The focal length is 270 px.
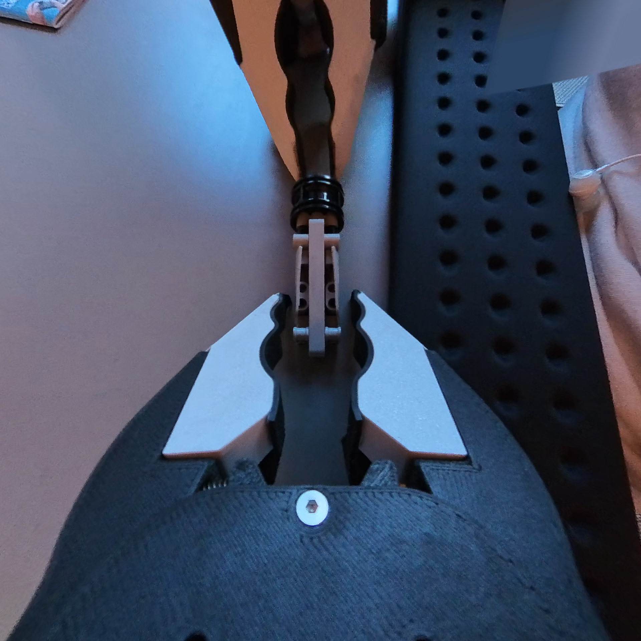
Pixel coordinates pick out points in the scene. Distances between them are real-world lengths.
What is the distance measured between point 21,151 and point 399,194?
0.873 ft

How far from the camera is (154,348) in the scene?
0.492 feet

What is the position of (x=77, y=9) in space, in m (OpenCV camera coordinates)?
(-0.213, -0.273, 0.236)

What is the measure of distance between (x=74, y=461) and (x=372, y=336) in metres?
0.160

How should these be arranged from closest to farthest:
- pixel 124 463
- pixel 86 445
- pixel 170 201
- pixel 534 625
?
1. pixel 534 625
2. pixel 124 463
3. pixel 86 445
4. pixel 170 201

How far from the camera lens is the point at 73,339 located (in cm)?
15.3

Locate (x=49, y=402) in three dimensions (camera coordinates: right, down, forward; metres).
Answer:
(-0.144, 0.044, 0.143)

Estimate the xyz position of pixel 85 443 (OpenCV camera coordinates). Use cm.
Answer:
(-12.0, 6.2, 13.7)

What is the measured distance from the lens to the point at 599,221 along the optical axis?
0.463ft

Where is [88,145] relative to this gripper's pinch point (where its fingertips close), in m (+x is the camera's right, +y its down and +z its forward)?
(-0.165, -0.111, 0.040)

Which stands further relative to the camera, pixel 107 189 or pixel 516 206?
pixel 107 189

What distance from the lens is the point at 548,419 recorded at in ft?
0.376

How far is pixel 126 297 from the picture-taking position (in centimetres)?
15.9

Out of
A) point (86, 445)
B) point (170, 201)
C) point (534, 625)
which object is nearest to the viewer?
point (534, 625)

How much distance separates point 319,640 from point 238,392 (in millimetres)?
53

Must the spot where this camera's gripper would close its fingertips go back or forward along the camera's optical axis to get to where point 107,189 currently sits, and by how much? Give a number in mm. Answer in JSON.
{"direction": "forward", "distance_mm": 29}

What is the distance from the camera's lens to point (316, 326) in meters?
0.132

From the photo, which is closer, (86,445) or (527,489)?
(527,489)

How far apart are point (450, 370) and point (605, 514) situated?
0.093 metres

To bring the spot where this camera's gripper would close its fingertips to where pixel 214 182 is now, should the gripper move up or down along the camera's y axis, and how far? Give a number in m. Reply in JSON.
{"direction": "up", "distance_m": 0.079}

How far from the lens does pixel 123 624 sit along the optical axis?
3.8 cm

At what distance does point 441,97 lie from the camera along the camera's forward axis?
0.169 metres

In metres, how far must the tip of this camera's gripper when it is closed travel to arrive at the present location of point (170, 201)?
0.120

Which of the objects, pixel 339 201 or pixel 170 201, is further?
pixel 170 201

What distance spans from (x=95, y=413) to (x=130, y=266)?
8.5 cm

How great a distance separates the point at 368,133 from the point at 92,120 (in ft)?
0.668

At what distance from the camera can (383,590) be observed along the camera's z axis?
0.041 m
